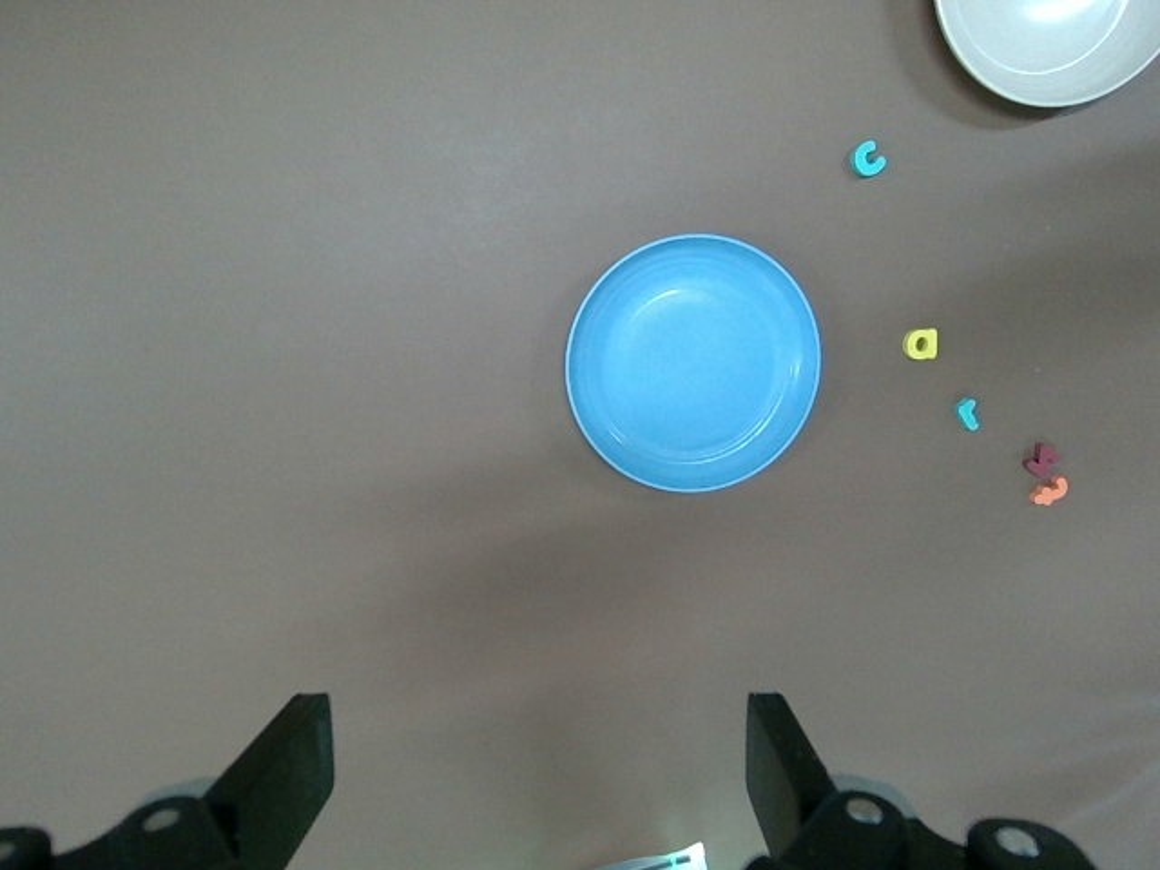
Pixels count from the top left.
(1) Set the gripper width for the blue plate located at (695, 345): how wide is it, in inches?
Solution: 7.8 in
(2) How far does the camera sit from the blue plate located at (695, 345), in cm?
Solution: 55.2 cm
